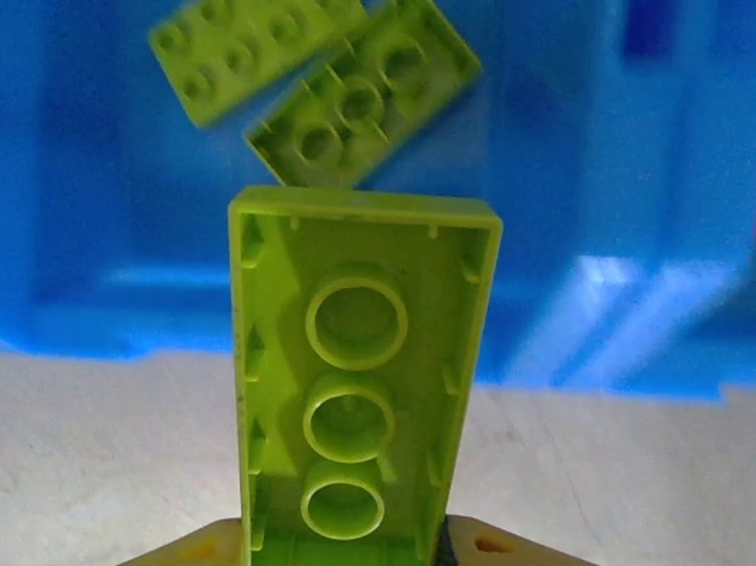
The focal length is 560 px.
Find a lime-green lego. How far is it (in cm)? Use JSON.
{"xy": [360, 287], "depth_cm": 7.4}
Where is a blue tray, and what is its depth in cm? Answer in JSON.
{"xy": [61, 197], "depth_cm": 16.6}
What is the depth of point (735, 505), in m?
0.191
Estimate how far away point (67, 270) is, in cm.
16.9
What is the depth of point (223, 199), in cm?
19.1
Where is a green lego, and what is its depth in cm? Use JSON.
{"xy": [397, 70], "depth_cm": 15.9}
